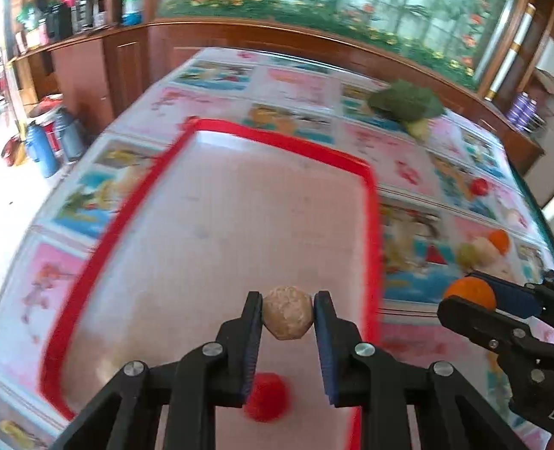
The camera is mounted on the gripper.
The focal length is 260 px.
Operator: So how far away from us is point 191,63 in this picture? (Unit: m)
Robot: 0.416
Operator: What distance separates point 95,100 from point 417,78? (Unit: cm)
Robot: 166.5
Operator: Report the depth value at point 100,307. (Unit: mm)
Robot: 153
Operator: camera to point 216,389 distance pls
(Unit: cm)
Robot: 6.7
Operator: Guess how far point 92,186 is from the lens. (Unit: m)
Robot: 0.212
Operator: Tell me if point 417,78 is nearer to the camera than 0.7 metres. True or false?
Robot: false
